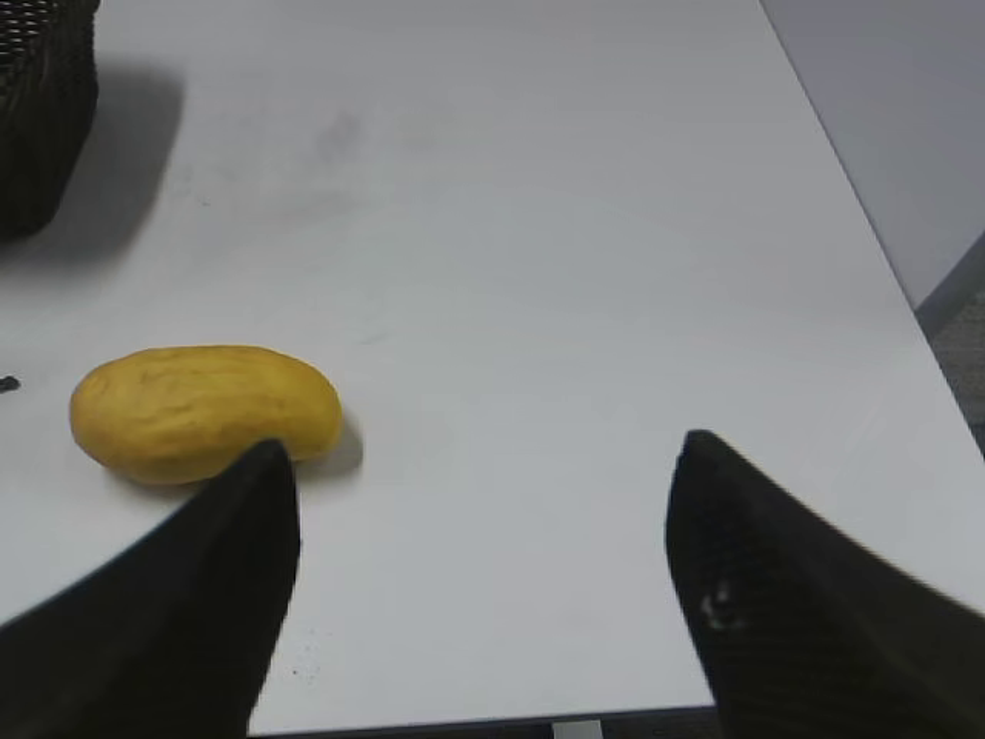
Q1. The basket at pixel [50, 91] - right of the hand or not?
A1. no

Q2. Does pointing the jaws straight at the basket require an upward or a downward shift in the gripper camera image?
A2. Move up in the image.

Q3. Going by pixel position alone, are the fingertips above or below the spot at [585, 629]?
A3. The fingertips appear above the spot at [585, 629] in the picture.

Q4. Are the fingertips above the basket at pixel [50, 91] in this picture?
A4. No.

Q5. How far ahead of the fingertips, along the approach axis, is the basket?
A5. 11.2 inches forward.

